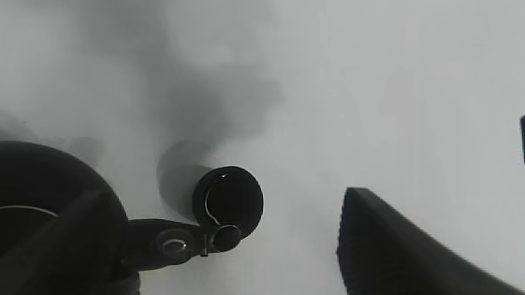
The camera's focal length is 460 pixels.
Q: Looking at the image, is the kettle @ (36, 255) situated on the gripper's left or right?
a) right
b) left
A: b) left
